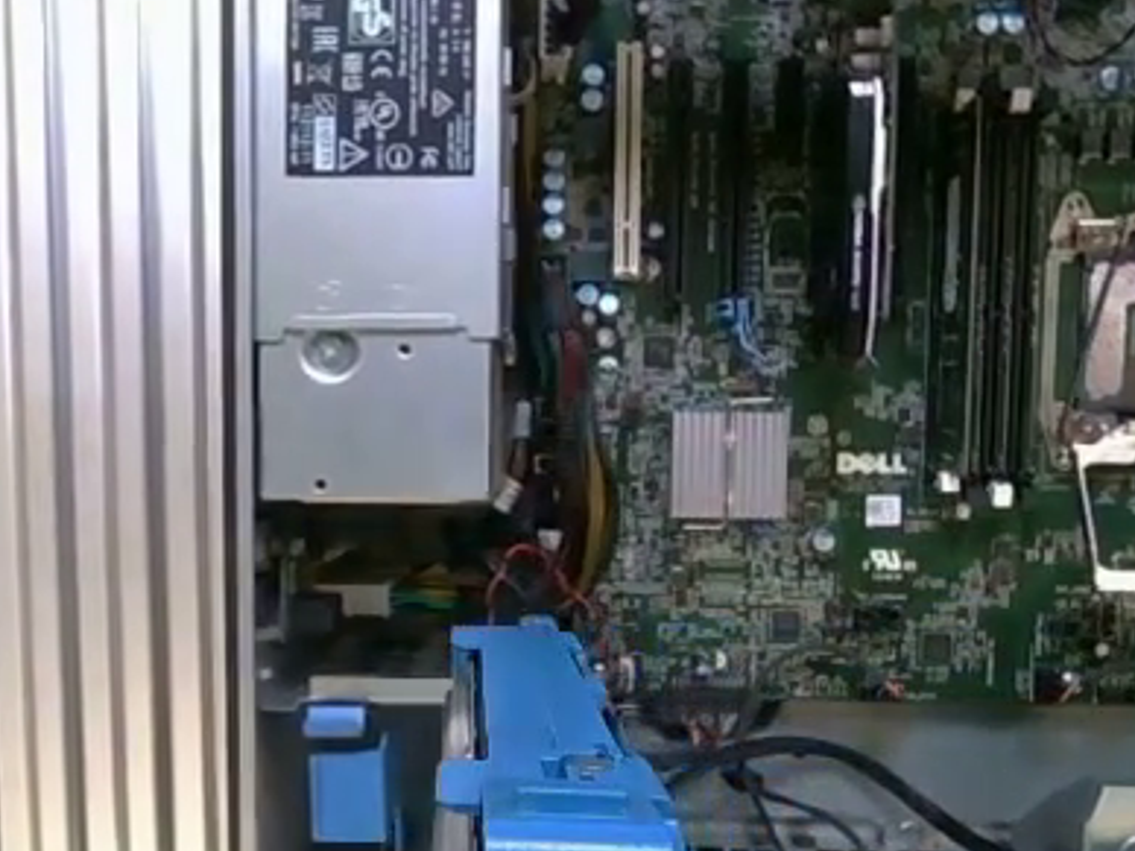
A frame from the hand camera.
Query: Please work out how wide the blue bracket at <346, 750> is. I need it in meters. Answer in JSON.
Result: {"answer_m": 0.022}
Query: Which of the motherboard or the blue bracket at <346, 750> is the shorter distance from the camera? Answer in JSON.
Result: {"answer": "blue bracket"}
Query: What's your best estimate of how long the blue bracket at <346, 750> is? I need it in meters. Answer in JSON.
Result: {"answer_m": 0.041}
